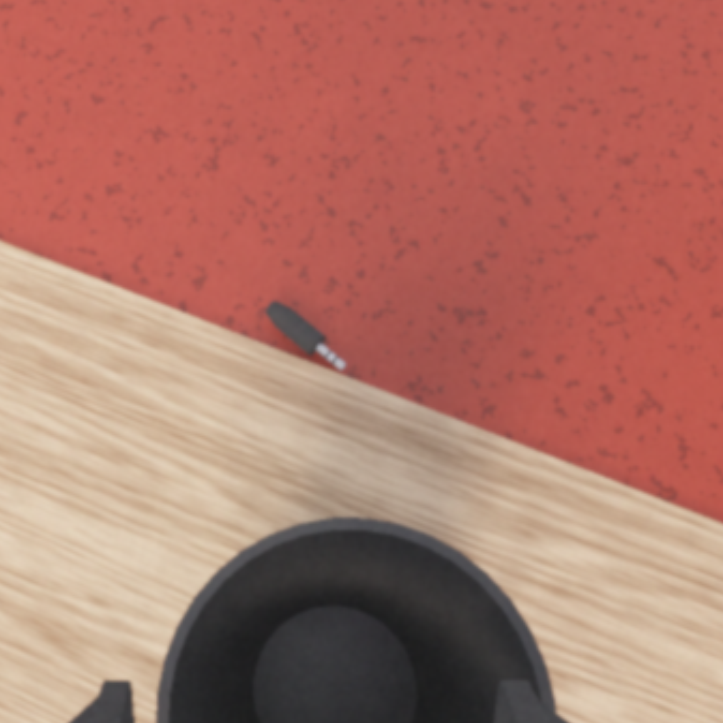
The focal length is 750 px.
Horizontally, the cup is offset from the gripper to the right.
Relative to where the gripper currently aims, the point at [524, 387] lies 4 in to the right and 1 in up.
In the gripper's forward direction, the gap from the tips to the cup measures 3 in.
Ignoring sideways offset, the plug is ahead of the fingertips along the approach axis by 6 in.
Depth-wise, along the approach, the point at [524, 387] lies in front of the fingers by 6 in.
